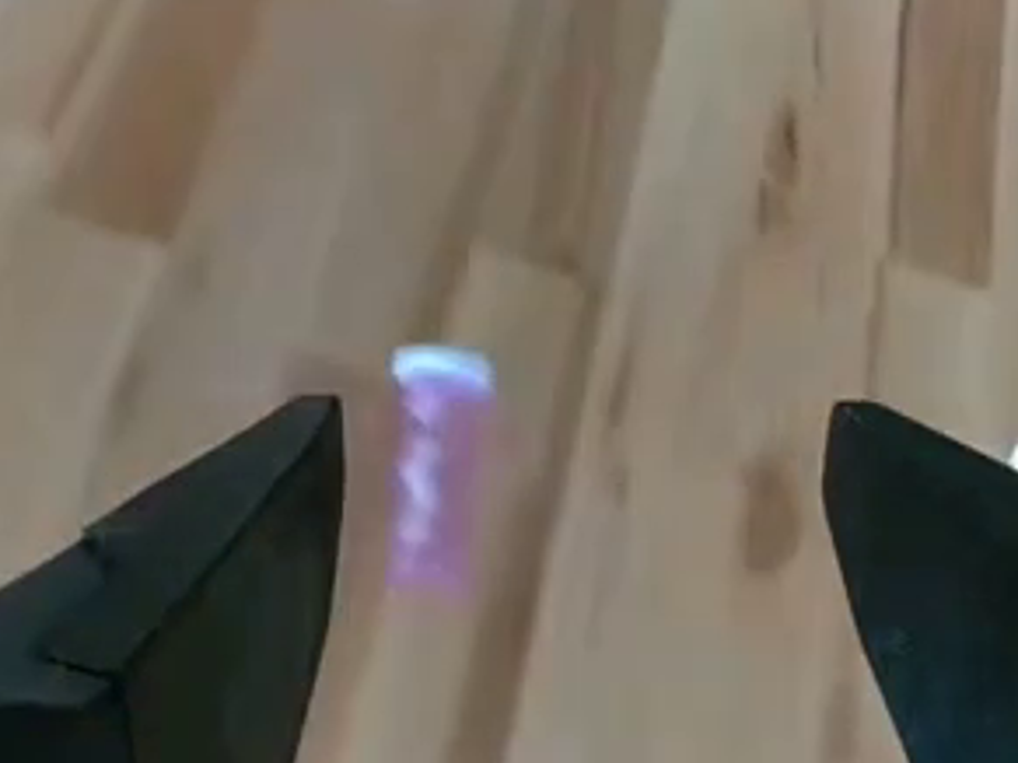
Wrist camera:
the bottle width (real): 26mm
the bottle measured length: 69mm
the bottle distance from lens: 326mm
